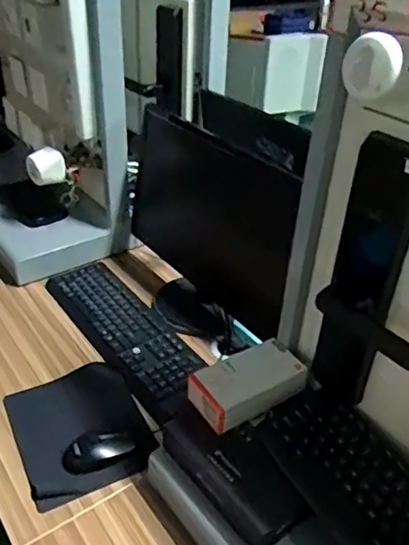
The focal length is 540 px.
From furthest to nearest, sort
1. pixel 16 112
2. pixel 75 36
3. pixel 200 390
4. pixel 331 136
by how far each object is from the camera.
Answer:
pixel 16 112 > pixel 75 36 > pixel 200 390 > pixel 331 136

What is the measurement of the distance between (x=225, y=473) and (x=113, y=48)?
2.789 ft

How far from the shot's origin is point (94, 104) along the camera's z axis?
1173 mm

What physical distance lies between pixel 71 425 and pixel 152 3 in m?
1.097

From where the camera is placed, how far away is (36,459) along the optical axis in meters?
0.814

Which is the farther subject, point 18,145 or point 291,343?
point 18,145

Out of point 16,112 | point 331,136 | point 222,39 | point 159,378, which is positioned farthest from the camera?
point 16,112

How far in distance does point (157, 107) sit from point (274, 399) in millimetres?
840

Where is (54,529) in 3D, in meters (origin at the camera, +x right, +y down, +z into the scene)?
(-0.208, 0.356, 0.753)

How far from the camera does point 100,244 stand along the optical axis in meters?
1.301

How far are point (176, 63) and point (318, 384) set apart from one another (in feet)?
2.926

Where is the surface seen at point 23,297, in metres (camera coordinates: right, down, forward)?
(-0.413, 0.057, 1.237)

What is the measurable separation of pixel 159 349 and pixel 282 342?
0.299 meters

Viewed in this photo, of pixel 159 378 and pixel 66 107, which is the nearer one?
pixel 159 378

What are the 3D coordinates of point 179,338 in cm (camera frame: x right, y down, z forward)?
(-4.9, 13.1, 107.6)

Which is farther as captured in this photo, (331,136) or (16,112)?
(16,112)

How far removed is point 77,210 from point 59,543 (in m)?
0.816

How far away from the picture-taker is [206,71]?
1304 mm

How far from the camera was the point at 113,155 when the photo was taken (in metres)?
1.242

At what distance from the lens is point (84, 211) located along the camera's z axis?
1.359 metres

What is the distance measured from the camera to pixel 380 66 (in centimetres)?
51.1

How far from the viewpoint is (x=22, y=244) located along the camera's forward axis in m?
1.226

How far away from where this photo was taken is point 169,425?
0.755m
